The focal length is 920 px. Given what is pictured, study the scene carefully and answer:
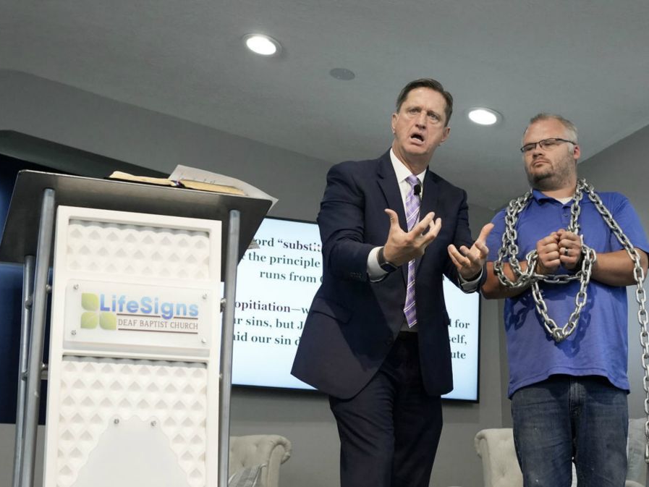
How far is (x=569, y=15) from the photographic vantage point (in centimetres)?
437

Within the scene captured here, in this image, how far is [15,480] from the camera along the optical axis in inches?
79.6

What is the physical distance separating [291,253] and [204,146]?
3.14ft

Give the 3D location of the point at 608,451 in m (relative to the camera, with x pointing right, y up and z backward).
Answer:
(0.74, -0.54, -2.41)

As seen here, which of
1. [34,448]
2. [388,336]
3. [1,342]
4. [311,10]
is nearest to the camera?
[34,448]

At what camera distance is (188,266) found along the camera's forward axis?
81.4 inches

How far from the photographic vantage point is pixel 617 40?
14.8 feet

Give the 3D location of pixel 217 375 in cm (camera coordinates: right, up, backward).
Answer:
(-23, -29, -201)

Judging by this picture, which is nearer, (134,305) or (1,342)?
(134,305)

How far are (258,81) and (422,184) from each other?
3.05 meters

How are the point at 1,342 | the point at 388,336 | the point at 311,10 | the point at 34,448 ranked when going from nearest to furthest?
the point at 34,448 → the point at 388,336 → the point at 311,10 → the point at 1,342

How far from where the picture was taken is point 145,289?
2.00m

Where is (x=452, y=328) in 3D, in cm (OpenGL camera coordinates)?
(89, -59, -637)

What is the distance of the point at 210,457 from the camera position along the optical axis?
1.96 meters

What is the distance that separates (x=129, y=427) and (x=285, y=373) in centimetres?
405

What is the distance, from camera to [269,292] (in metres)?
6.04

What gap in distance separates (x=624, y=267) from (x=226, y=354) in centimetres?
119

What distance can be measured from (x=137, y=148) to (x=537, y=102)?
2619mm

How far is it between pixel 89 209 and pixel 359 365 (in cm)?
82

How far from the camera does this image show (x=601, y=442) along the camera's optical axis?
7.92ft

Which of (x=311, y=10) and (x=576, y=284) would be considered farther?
(x=311, y=10)

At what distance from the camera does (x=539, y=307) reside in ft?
8.44
